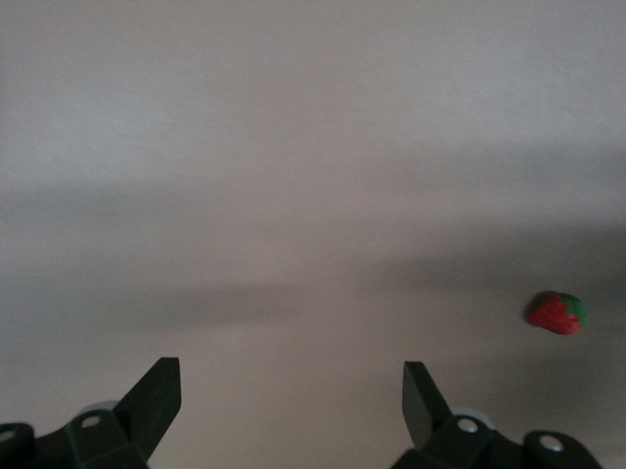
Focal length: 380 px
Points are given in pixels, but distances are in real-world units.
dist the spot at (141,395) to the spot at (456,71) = 277 mm
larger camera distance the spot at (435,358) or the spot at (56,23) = The spot at (435,358)
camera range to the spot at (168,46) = 266 mm
